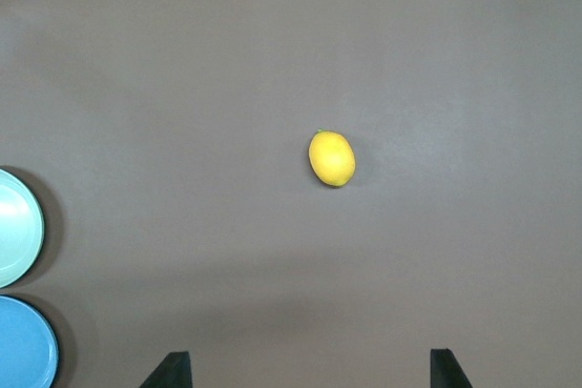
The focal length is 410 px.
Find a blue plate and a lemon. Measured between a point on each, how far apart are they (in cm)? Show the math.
Blue plate: at (28, 347), depth ≈ 65.4 cm
Lemon: at (330, 152), depth ≈ 59.8 cm
Gap in the image plane ≈ 57.9 cm
Depth gap = 65.4 − 59.8 = 5.6 cm
Straight-line distance = √(gap in the image plane² + depth gap²) = √(57.9² + 5.6²) = 58.2 cm
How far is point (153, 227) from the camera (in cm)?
65.1
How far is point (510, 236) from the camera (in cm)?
64.4
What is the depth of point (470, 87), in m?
0.636
